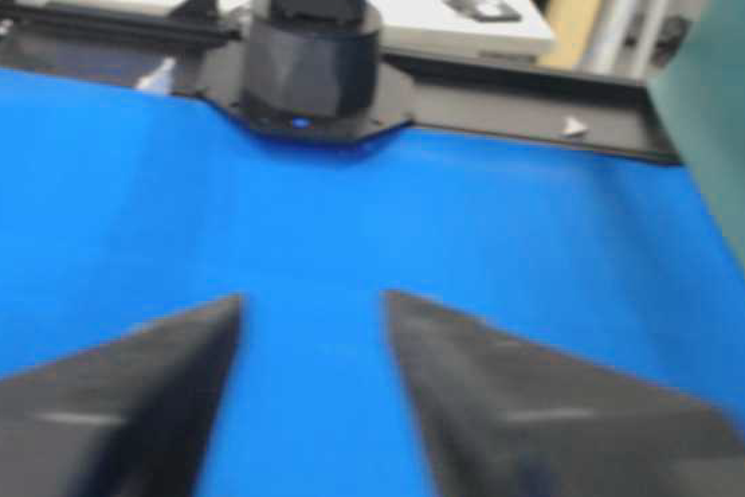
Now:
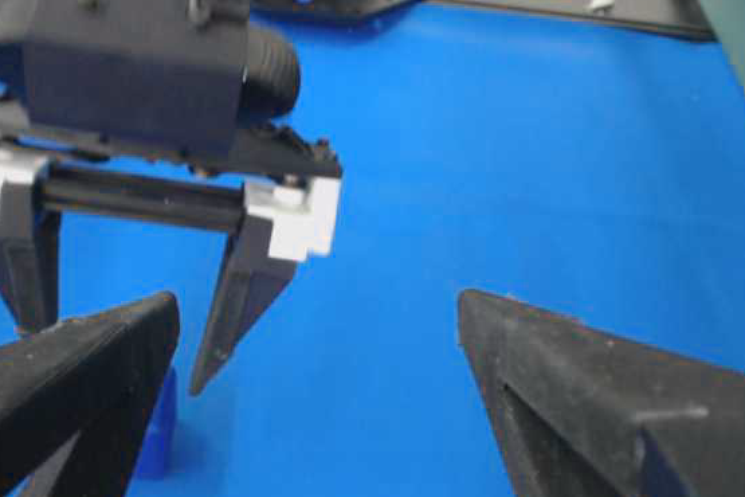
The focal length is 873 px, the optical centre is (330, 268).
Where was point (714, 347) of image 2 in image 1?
hidden
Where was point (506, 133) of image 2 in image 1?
[486, 247]
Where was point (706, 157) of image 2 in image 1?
[672, 272]
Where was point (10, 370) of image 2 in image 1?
on the gripper
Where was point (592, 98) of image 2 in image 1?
[566, 216]
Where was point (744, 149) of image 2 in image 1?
[708, 265]
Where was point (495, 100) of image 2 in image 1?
[476, 217]
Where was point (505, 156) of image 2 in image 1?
[484, 268]
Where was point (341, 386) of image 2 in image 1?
[328, 479]
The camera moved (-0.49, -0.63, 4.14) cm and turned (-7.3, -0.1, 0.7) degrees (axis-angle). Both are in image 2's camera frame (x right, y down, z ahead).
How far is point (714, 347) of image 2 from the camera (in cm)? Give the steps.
In image 1: hidden, so can't triangulate
Estimated depth ~ 50.2 cm
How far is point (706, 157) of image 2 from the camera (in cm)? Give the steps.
In image 1: (672, 272)
Lens distortion: small
Corrected for the turn = (672, 272) rotated by (7.3, 0.1, -0.7) degrees = (676, 156)
Shift in x = 676 - 706 = -30 px
Pixels from centre = 676 - 330 = 346 px
Depth = (focal length * move right - pixels from centre * move ahead) / shift = (873 * (-0.49) - 346 * 4.14) / (-30) = (-427.77 - 1432.44) / (-30) = -1860.21 / (-30) = 62.0 cm
